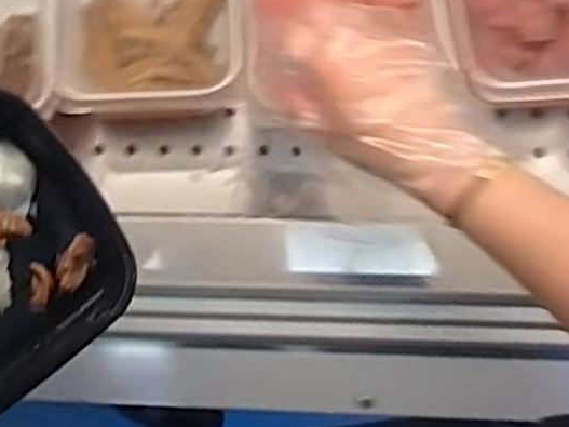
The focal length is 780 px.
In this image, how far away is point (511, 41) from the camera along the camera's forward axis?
0.664m

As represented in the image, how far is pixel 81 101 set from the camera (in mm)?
588

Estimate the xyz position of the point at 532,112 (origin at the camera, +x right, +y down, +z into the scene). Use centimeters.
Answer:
(21.2, -8.9, 72.5)

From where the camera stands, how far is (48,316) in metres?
0.401

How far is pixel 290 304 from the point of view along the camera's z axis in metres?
0.566

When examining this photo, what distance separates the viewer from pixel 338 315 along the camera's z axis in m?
0.567

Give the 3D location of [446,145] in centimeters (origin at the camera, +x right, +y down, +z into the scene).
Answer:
(8.2, -3.6, 42.6)

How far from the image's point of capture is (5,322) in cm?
40.4

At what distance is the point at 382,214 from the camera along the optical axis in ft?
2.485

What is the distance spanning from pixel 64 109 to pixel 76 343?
0.851 feet

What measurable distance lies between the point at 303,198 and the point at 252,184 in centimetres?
5.4

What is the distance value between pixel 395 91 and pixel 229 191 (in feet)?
0.975

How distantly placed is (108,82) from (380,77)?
0.319 m

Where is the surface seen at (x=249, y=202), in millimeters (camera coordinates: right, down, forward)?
(-33, -10, 726)

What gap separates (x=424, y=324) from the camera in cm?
56.0

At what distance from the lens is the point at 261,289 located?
0.560 m

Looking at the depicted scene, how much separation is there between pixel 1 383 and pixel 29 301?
1.71 inches
